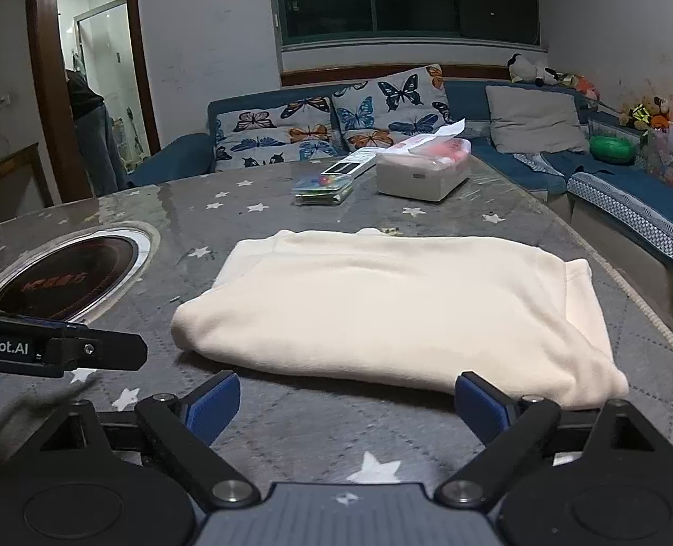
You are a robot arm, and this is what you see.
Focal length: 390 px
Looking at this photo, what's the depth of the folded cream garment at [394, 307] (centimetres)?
24.1cm
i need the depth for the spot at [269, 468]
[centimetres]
17.5cm
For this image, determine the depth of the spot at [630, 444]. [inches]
2.5in
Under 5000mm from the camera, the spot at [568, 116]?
yep
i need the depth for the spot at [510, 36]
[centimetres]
246.7cm
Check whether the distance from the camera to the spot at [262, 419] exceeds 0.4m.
nope
